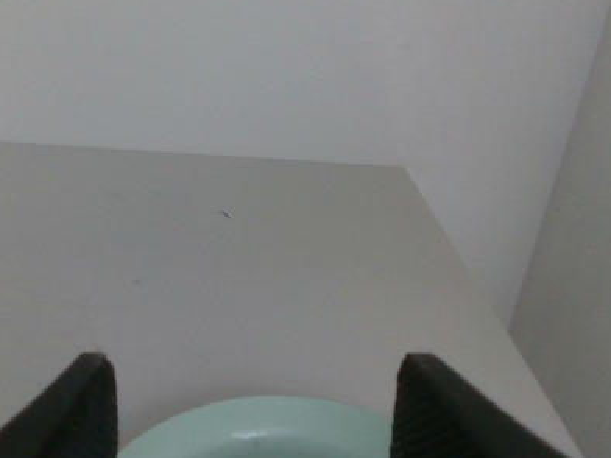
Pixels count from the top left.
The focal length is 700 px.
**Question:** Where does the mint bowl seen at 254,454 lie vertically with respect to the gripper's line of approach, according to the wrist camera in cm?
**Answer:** down by 14.4 cm

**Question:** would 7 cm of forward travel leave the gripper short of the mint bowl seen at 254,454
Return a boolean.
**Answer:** true

